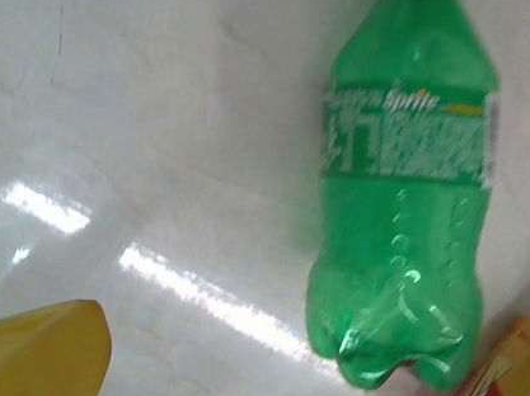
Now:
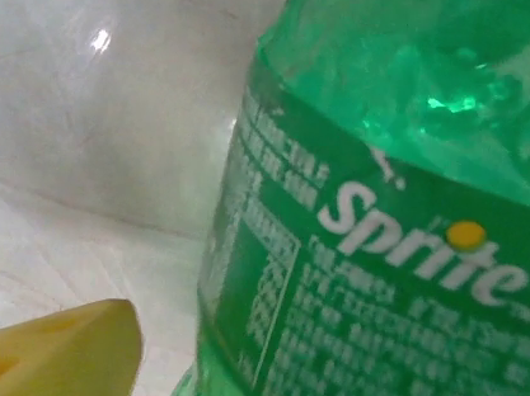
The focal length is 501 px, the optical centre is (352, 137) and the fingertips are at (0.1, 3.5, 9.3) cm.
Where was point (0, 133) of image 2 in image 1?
[168, 125]
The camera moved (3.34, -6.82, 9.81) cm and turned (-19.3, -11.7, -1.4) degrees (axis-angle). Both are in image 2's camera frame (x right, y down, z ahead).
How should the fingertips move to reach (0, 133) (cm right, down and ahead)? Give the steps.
Same point in image 1: (168, 125)
Lens distortion: small
Corrected for the turn = (168, 125) rotated by (19.3, 11.7, 1.4) degrees = (272, -51)
Parallax in x = 272 - 0 = 272 px
Pixels from centre = 272 - 352 = -80 px
Depth = (focal length * move right - pixels from centre * move ahead) / parallax = (501 * 3.34 - (-80) * 9.81) / 272 = (1673.34 - (-784.8)) / 272 = 2458.14 / 272 = 9.0 cm
Right of the camera = (x - centre x) * depth / focal length = (0 - 352) * 9.0 / 501 = -6.3 cm
Down from the camera = (y - centre y) * depth / focal length = (133 - 137) * 9.0 / 501 = -0.1 cm
Offset = (right, down, depth) - fingertips = (-6.3, -0.1, 9.0) - (0.1, 3.5, 9.3) = (-6.4, -3.6, -0.3) cm
Would the fingertips close on that exact spot? no
